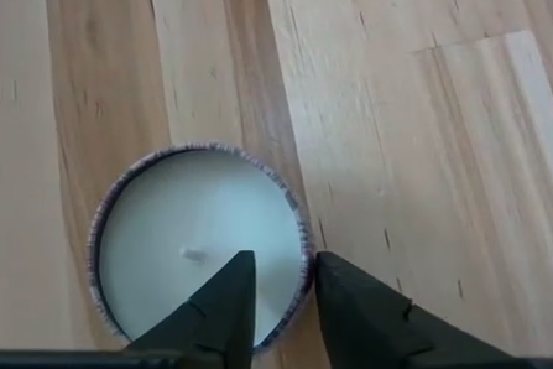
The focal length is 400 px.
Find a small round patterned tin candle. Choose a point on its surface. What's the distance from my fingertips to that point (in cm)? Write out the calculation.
Where the fingertips would meet: at (286, 278), depth ≈ 11.0 cm
Small round patterned tin candle: at (199, 265), depth ≈ 11.0 cm
Forward = object depth - fingertip depth = 11.0 - 11.0 = 0.0 cm
Right of the fingertips ≈ -2.4 cm
Down from the fingertips ≈ -0.3 cm
Straight-line distance = sqrt(forward^2 + right^2 + down^2) = sqrt(0.0^2 + (-2.4)^2 + (-0.3)^2) = 2.4 cm
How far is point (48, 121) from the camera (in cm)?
15.5
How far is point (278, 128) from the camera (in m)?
0.144
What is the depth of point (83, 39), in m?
0.159
